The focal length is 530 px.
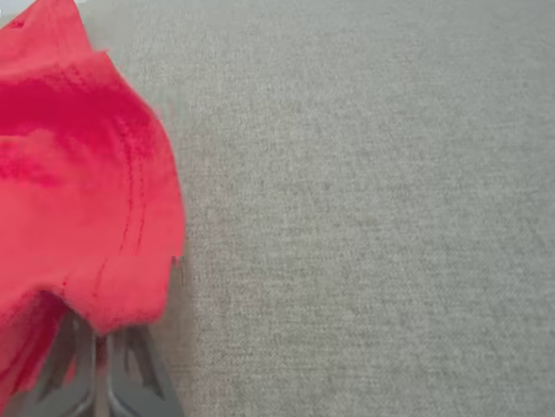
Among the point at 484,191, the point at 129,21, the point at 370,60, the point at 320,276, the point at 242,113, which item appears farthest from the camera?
the point at 129,21

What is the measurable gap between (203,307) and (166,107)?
0.11 meters

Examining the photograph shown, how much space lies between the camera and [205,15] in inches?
12.76

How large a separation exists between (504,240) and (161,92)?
149mm

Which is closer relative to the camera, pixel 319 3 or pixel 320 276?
pixel 320 276

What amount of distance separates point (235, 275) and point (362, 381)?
4.8 centimetres

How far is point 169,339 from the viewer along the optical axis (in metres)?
0.14

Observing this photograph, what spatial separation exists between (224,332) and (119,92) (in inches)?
3.96

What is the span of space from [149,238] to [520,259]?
110 millimetres

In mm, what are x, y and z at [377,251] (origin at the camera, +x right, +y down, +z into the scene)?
(30, 14, 177)

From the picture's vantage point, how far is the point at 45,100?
0.20 metres

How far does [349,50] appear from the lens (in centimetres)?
27.9

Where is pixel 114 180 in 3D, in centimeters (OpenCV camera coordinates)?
(-5.7, -1.1, 18.3)

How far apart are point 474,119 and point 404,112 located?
0.03 meters

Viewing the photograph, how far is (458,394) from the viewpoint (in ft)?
0.47

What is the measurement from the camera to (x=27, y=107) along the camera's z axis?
198 millimetres

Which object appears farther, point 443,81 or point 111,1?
point 111,1

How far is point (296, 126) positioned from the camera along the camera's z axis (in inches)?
8.89

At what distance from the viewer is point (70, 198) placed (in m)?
0.18

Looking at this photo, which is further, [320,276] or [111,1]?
[111,1]

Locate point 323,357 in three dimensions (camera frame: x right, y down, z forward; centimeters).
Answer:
(1.3, 4.0, 14.7)

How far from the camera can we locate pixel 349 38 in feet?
0.95

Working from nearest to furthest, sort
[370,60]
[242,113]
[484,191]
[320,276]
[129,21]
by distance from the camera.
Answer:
[320,276], [484,191], [242,113], [370,60], [129,21]
